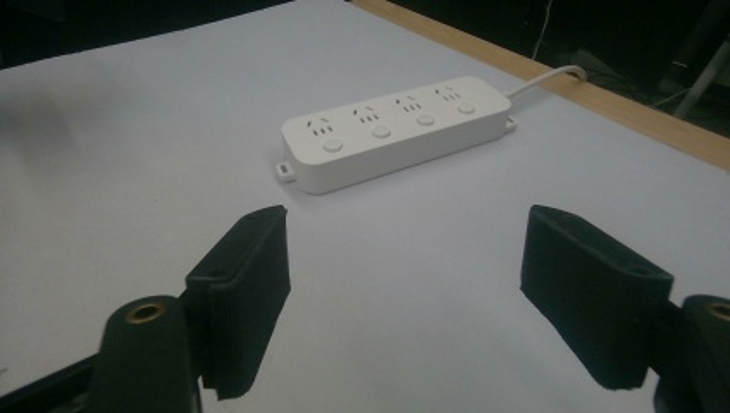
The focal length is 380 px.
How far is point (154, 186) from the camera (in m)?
0.303
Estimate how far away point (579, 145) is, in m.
0.347
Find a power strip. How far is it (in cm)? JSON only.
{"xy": [358, 141], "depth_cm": 29.4}
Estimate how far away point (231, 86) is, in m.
0.417
